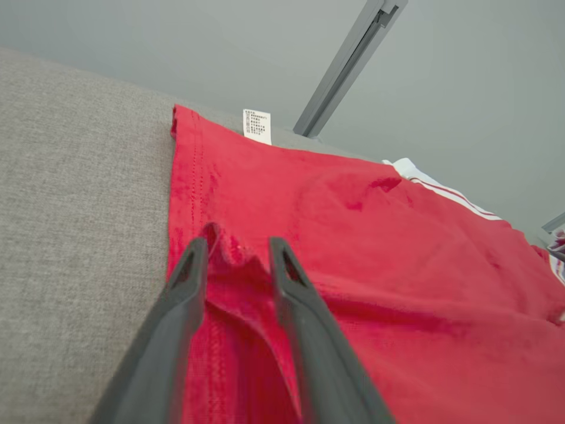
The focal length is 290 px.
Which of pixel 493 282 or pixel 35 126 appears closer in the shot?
pixel 35 126

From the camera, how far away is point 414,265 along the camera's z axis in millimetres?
197

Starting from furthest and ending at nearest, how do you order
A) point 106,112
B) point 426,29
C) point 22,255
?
point 426,29 → point 106,112 → point 22,255

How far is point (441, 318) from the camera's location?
0.165 metres

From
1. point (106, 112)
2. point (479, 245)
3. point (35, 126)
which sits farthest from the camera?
point (479, 245)

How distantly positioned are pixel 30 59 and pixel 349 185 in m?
0.265

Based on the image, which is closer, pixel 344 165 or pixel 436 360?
pixel 436 360

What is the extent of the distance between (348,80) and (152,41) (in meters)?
0.357

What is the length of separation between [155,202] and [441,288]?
0.576ft

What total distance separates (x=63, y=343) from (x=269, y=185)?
13.6cm

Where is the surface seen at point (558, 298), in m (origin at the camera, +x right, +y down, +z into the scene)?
(0.228, 0.072, 0.262)

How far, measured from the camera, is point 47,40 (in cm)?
38.0

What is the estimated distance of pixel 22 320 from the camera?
85 millimetres

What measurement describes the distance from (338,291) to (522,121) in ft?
2.666

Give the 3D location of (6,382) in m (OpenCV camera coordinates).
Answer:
(-0.080, 0.051, 0.074)

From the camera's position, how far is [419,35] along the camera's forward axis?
1.741ft

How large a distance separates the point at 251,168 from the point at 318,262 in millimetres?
76

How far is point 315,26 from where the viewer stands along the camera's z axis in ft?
1.560

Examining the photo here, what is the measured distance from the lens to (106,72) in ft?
1.435

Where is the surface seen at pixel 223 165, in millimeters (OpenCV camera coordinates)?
(-37, -29, 180)

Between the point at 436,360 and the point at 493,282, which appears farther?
the point at 493,282

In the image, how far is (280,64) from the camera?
1.664ft

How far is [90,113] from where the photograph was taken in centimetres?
17.5
